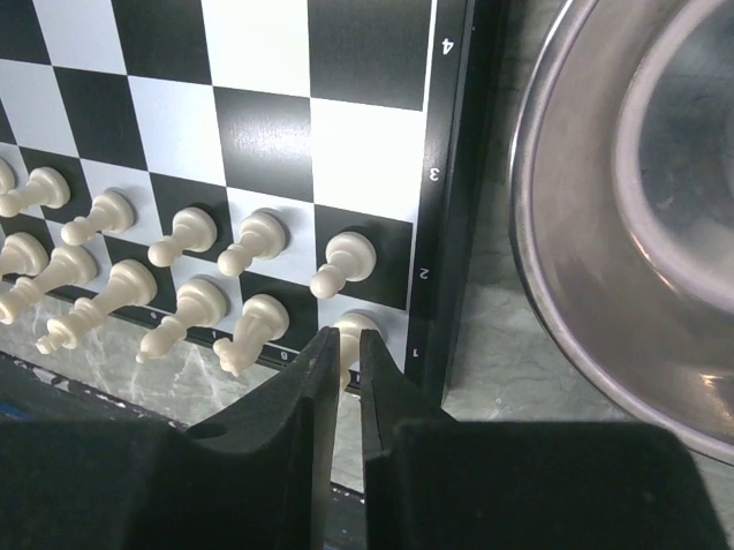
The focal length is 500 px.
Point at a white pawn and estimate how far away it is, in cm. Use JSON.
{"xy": [194, 225], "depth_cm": 16.8}
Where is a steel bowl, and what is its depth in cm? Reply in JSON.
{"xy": [679, 152], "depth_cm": 12.3}
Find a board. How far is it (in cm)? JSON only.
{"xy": [292, 108], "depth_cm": 13.9}
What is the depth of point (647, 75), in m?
0.116
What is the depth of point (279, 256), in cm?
16.9
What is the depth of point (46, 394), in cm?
33.4
